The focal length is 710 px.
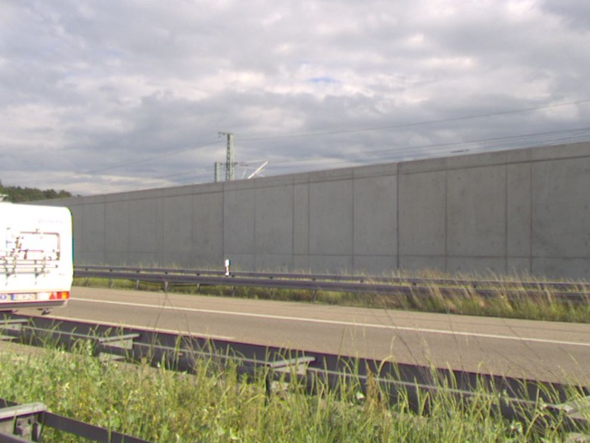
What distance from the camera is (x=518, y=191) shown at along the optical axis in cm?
2515

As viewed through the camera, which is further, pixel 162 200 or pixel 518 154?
pixel 162 200

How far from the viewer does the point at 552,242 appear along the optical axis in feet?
79.9

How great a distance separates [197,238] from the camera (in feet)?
118

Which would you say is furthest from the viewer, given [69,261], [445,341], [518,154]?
[518,154]

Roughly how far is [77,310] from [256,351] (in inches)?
114

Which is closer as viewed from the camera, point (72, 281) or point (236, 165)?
point (72, 281)

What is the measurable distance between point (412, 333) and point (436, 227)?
45.9 feet

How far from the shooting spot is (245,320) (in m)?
16.4

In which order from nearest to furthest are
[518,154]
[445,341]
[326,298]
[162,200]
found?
[445,341], [326,298], [518,154], [162,200]

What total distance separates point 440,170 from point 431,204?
131 cm

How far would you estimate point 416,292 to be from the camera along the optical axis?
21084 mm

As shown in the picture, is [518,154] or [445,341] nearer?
[445,341]

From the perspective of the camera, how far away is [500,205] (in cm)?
2562

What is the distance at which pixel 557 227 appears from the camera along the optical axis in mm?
24262

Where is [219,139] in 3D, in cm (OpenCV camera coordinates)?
(-685, -718, 6366)

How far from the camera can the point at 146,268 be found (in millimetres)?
12290

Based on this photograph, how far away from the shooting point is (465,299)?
65.6 feet

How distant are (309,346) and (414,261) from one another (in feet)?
55.9

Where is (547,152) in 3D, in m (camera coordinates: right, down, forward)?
(8.67, -2.29, 24.61)

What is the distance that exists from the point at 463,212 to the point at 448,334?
1360cm

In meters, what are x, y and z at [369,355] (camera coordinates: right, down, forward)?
(1.09, 1.92, 10.43)

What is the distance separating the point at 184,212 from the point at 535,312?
22.1 m
